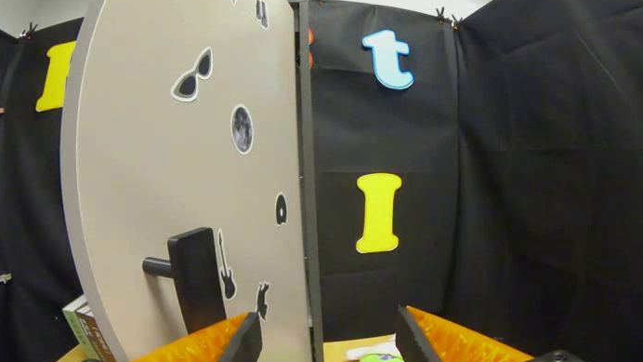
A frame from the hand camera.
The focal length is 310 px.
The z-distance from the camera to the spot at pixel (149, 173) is 5.5in.
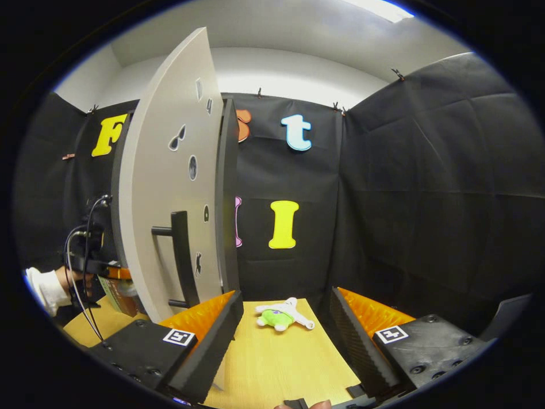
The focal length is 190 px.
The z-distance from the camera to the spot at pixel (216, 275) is 16.1in.
